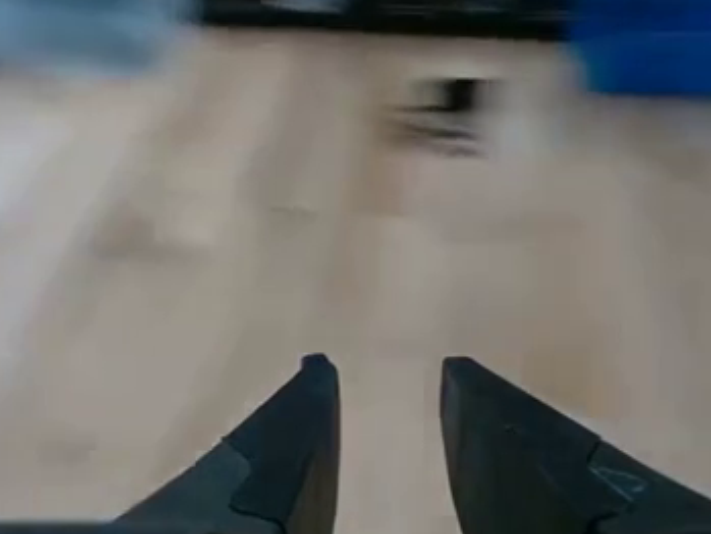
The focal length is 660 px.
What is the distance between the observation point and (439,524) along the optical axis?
0.963 ft

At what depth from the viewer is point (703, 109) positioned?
0.543 metres

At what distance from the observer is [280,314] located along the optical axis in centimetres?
38.5

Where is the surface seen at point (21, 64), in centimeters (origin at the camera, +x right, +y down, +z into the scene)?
(-30.7, -18.6, 59.3)

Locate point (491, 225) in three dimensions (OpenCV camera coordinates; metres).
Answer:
(0.090, -0.028, 0.441)

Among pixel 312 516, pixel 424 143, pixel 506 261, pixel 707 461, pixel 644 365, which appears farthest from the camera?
pixel 424 143

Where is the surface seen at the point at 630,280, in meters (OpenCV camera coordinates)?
(0.165, 0.008, 0.403)

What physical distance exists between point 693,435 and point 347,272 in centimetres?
20.6

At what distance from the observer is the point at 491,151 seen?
1.650 feet

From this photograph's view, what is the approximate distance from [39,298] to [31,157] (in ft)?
0.541

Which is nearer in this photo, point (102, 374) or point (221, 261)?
point (102, 374)

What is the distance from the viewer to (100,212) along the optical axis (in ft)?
1.498

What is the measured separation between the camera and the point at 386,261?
418 millimetres

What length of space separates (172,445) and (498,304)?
197mm

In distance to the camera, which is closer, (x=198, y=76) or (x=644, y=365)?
(x=644, y=365)

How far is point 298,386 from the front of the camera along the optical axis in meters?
0.092

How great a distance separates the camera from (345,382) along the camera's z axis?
351mm

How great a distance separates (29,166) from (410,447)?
0.370 meters

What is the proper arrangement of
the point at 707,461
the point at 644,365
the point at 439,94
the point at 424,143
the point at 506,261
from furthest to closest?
the point at 439,94 → the point at 424,143 → the point at 506,261 → the point at 644,365 → the point at 707,461

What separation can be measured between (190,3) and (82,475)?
0.522 m

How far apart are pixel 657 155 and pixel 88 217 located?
1.356 feet

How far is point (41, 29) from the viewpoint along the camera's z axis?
22.29 inches

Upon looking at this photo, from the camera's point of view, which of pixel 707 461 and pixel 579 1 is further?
pixel 579 1
